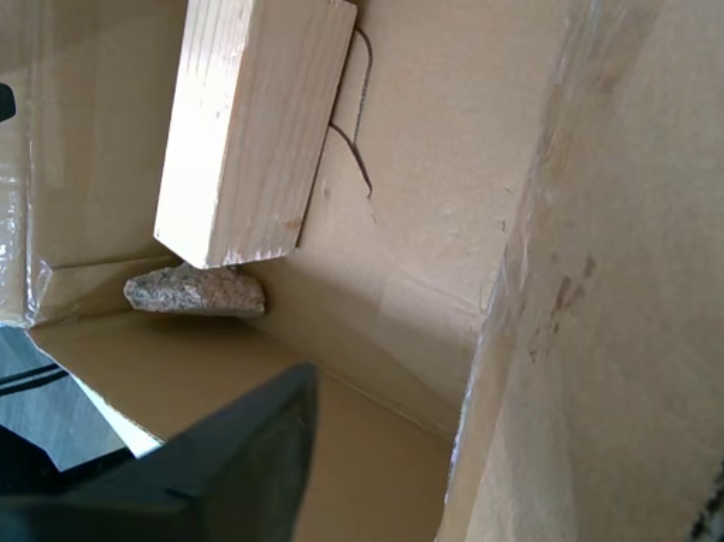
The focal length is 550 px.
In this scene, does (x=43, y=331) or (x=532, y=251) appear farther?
(x=43, y=331)

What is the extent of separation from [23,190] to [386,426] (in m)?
0.192

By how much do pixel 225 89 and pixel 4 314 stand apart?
15.3 cm

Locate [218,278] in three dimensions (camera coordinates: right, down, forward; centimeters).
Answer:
(-7.4, 0.4, 29.7)

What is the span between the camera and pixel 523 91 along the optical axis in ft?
0.687

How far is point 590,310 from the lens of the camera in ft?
0.222

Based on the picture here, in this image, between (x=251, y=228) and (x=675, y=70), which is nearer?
(x=675, y=70)

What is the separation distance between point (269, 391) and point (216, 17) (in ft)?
0.572

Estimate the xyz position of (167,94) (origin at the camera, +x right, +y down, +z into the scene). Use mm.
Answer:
(-96, -88, 286)

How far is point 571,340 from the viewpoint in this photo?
72 mm

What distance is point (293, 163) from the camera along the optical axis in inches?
10.22

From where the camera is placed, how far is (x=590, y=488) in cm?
5.9

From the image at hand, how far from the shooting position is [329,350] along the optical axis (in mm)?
288

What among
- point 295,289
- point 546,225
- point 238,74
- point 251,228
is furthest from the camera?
point 295,289

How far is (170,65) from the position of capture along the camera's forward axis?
0.928ft

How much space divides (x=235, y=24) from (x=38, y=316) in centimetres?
16.9

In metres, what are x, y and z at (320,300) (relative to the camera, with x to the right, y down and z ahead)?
(-0.020, 0.016, 0.287)

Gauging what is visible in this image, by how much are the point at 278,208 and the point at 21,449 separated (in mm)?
473

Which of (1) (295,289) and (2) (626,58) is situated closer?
(2) (626,58)

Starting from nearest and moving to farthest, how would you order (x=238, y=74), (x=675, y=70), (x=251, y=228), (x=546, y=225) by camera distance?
(x=675, y=70) → (x=546, y=225) → (x=238, y=74) → (x=251, y=228)

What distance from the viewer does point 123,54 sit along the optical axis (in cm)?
26.4

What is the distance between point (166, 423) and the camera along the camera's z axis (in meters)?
0.228

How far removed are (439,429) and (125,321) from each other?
173 mm
